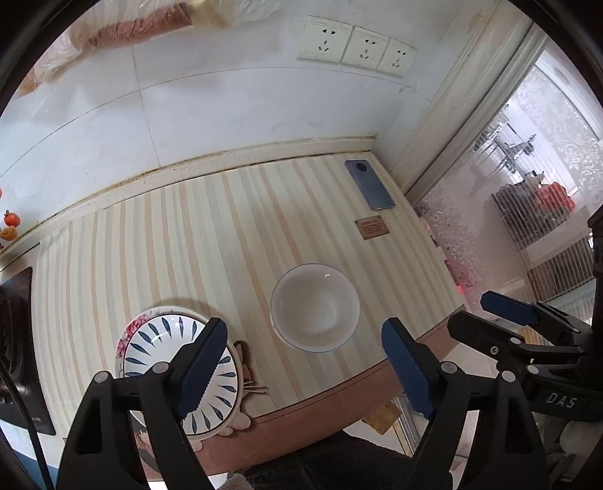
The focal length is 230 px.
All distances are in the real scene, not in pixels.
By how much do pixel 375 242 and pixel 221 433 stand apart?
454 millimetres

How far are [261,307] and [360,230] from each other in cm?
25.1

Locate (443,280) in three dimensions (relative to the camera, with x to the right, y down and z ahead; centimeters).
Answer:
(32.8, 5.8, 46.1)

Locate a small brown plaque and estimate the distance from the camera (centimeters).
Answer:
[371,227], 47.6 centimeters

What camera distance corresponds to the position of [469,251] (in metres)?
0.51

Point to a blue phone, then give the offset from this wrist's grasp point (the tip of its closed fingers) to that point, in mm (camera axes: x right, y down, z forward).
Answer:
[369, 185], offset (165, -203, 391)

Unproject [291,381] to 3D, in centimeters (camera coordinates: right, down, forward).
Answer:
(-1.6, 19.9, 32.4)

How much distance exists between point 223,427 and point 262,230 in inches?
13.31

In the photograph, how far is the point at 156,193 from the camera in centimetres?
40.4

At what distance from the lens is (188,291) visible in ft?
1.14

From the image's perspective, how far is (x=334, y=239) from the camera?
44.4 centimetres

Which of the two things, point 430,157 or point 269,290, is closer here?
point 269,290

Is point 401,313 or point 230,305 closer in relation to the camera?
point 230,305

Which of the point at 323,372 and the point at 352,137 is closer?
the point at 323,372

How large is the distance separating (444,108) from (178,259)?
62.9 cm

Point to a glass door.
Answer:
[528,188]

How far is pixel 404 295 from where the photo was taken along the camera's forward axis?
0.43m

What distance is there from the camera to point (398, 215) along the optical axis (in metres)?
0.51

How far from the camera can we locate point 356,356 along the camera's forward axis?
1.181ft

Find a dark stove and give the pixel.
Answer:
[16, 339]

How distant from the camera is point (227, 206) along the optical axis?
427mm
